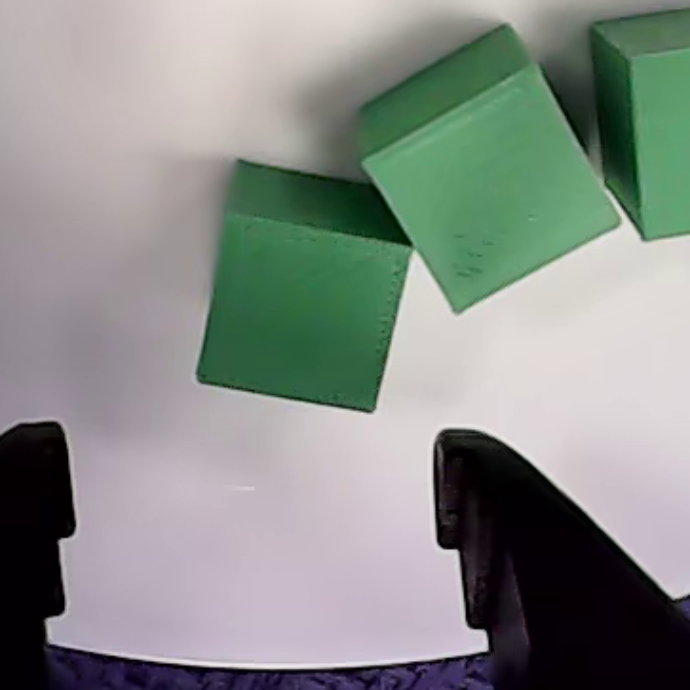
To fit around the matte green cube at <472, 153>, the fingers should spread 2 cm.
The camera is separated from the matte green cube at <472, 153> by 11 cm.
